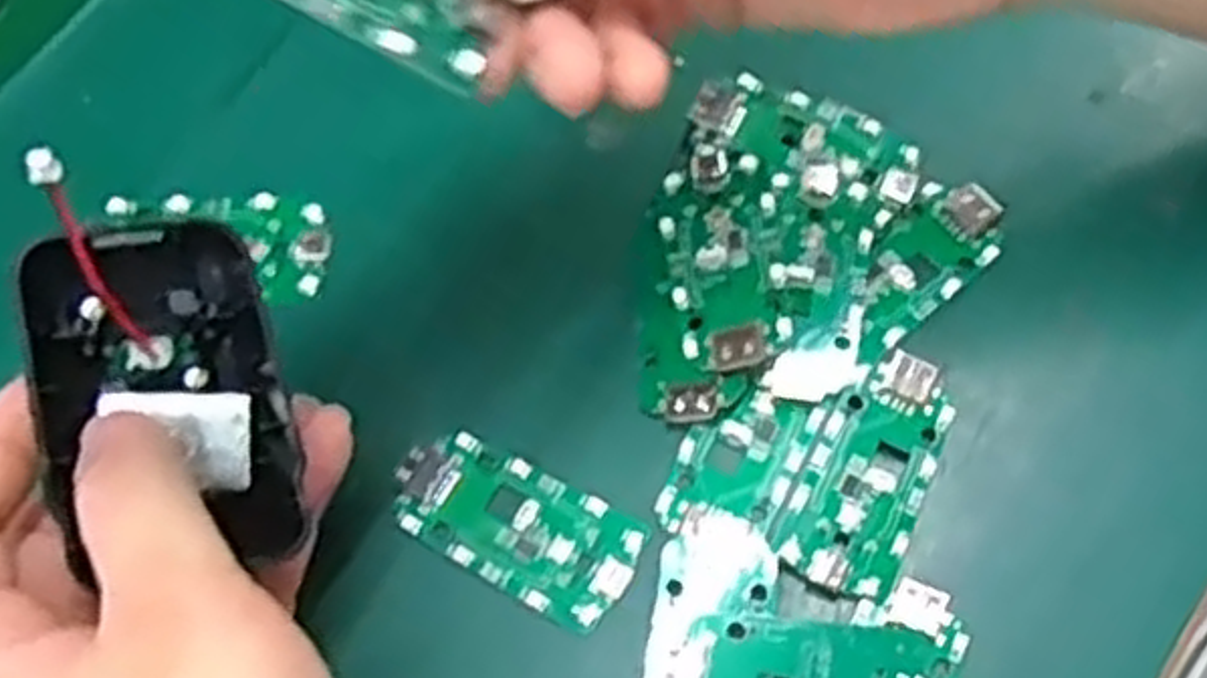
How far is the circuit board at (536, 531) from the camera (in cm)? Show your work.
Edges: (399, 464), (628, 587)
Real span ≈ 6.5 cm
Span in the image = √((628 − 399)² + (587 − 464)²) = 260 px
Focal length ≈ 1260 px
Depth = focal length × real span / span in the image = 1260 × 6.5 / 260 = 31.5 cm
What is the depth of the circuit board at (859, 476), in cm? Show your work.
Edges: (902, 350), (818, 592)
Real span ≈ 6.6 cm
Span in the image = √((902 − 818)² + (592 − 350)²) = 256 px
Depth = focal length × real span / span in the image = 1260 × 6.6 / 256 = 32.5 cm
